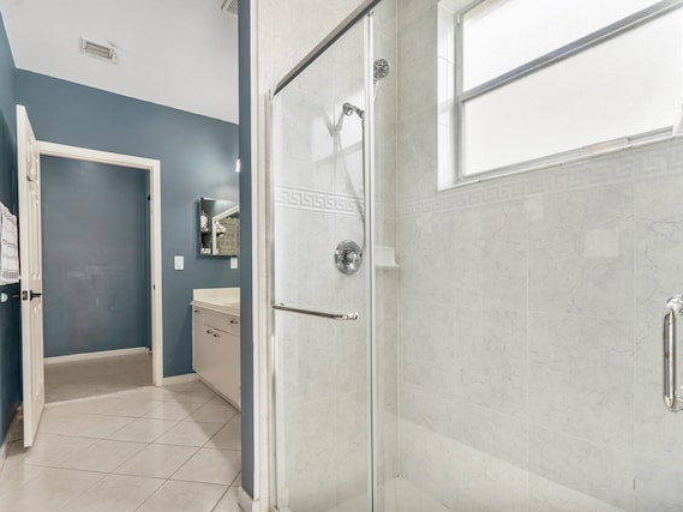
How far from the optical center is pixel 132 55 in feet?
9.29

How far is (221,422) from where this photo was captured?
2.71 meters

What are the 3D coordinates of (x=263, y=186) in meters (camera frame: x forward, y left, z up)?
(1.72, 0.36, 0.32)

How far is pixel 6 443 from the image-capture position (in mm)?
2331

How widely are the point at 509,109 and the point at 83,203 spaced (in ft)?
16.3

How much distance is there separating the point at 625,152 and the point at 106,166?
5.36 metres

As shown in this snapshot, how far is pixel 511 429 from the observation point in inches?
60.3

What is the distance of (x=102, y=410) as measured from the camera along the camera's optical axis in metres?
2.92

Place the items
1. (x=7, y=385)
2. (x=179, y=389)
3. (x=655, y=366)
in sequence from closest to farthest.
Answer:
(x=655, y=366)
(x=7, y=385)
(x=179, y=389)

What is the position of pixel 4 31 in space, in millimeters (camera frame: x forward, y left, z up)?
(2442, 2211, 1471)

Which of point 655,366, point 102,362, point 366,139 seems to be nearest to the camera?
point 655,366

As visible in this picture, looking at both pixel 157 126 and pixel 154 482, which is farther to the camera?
pixel 157 126

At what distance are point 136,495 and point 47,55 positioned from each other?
3091mm

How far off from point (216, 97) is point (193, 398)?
2721 millimetres

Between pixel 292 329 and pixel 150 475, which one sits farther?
pixel 150 475

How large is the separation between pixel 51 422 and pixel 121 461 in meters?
0.97

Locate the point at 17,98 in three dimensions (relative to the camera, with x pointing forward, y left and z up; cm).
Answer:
(294, 256, 124)

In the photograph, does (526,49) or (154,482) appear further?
(154,482)

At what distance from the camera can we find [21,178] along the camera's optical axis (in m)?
2.27

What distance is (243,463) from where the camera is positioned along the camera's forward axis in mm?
1798

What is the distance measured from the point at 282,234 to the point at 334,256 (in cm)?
29

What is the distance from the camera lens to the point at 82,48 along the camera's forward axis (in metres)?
2.72

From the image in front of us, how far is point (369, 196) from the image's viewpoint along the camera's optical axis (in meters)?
1.50
